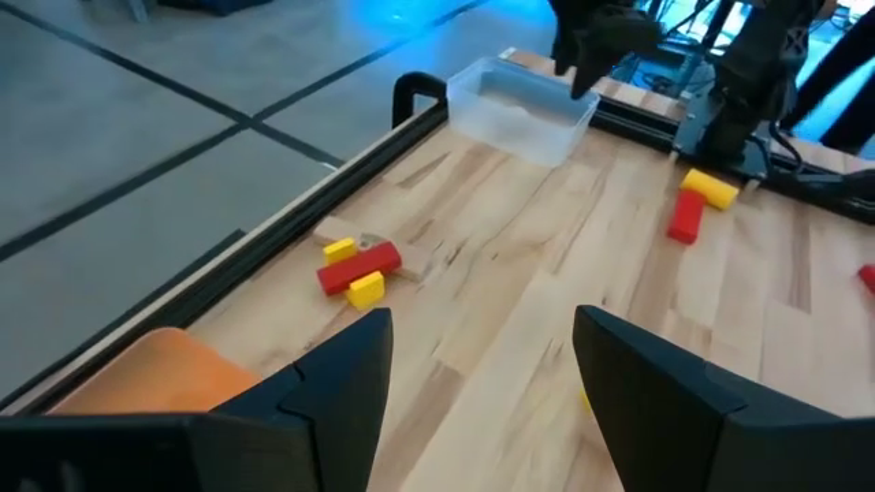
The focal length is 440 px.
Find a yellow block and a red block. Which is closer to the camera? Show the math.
Yellow block: pixel (721, 193), depth: about 54.9 cm
Red block: pixel (378, 258), depth: about 41.6 cm
Compare the depths: 41.6 < 54.9
Closer to the camera: red block
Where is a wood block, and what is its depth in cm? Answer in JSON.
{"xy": [332, 230], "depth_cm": 45.7}
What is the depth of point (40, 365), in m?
1.203
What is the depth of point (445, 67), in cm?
278.0
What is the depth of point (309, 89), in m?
2.432
